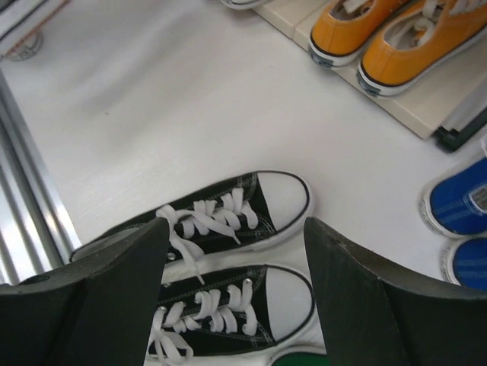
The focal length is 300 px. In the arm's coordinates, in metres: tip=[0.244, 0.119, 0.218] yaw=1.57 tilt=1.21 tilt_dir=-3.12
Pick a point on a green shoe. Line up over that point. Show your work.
Green shoe: pixel (300, 354)
Going straight down, the gripper lands at: (244, 261)
Error right in the picture: about 0.055 m
Error up in the picture: about -0.089 m
Picture right, in the arm's axes = (cos(yaw), sin(yaw)) = (cos(1.57), sin(1.57)) = (0.001, 1.000)
Picture up, in the arm's axes = (-sin(yaw), cos(yaw)) = (-1.000, 0.001)
Move = error right * picture right + error up * picture up = 0.055 * (0.001, 1.000) + (-0.089) * (-1.000, 0.001) = (0.089, 0.055) m
Target = tip + move = (0.244, 0.119) + (0.089, 0.055) = (0.333, 0.174) m
Distance to move = sqrt(0.089^2 + 0.055^2) = 0.105 m
Lined up before moving (within 0.02 m)? 0.105 >= 0.02, so no
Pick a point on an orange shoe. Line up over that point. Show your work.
Orange shoe: pixel (435, 30)
Going straight down, the gripper lands at: (244, 261)
Error right in the picture: about 0.212 m
Error up in the picture: about 0.240 m
Picture right, in the arm's axes = (cos(yaw), sin(yaw)) = (cos(1.57), sin(1.57)) = (0.001, 1.000)
Picture up, in the arm's axes = (-sin(yaw), cos(yaw)) = (-1.000, 0.001)
Move = error right * picture right + error up * picture up = 0.212 * (0.001, 1.000) + 0.240 * (-1.000, 0.001) = (-0.240, 0.212) m
Target = tip + move = (0.244, 0.119) + (-0.240, 0.212) = (0.004, 0.331) m
Distance to move = sqrt((-0.240)^2 + 0.212^2) = 0.320 m
Lined up before moving (within 0.02 m)? 0.320 >= 0.02, so no
